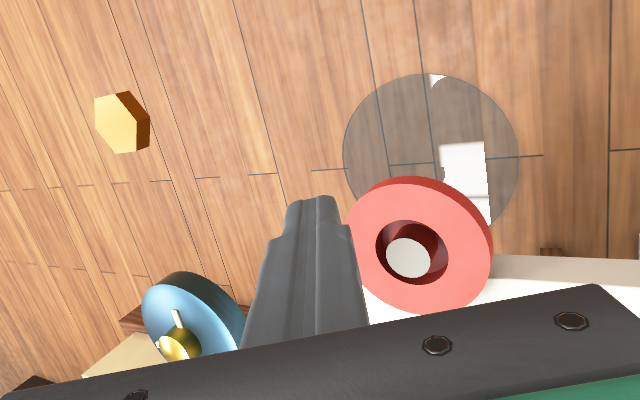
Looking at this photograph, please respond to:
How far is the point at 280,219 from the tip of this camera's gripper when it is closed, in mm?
1290

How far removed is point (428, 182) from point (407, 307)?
0.115m

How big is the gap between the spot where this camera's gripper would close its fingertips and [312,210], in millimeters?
20

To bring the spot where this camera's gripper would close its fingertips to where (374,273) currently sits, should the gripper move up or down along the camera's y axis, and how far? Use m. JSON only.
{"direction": "down", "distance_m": 0.054}

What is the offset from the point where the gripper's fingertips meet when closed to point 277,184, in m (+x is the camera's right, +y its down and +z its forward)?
(-0.142, -0.063, 1.224)

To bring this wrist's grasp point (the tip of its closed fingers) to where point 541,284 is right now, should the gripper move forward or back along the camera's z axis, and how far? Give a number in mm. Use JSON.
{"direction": "forward", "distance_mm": 129}

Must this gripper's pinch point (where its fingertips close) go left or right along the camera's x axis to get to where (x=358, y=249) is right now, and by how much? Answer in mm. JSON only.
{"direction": "right", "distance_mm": 35}

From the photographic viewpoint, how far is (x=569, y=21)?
872mm

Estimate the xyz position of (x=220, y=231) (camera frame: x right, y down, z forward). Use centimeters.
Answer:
(-39.2, 12.4, 163.7)

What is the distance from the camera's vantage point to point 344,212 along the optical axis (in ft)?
4.359

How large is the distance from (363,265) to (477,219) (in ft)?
0.348

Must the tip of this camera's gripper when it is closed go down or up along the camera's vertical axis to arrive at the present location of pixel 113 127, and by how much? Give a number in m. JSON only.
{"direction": "up", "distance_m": 0.087}

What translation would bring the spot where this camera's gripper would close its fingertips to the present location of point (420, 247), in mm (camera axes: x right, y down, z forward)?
(79, 26, 134)

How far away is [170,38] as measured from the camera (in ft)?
4.502

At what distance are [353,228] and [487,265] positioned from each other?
0.108m

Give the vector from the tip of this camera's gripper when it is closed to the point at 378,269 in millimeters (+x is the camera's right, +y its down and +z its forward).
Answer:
(52, 49, 171)

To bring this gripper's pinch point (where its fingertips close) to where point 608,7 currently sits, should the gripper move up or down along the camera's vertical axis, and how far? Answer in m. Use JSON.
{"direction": "up", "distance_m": 0.396}

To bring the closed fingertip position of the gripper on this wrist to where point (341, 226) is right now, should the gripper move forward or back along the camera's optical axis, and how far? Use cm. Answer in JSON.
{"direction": "back", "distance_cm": 4.2}

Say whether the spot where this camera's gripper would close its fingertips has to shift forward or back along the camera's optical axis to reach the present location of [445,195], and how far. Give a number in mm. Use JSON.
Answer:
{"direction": "forward", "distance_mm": 116}

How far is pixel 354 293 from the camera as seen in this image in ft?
0.339
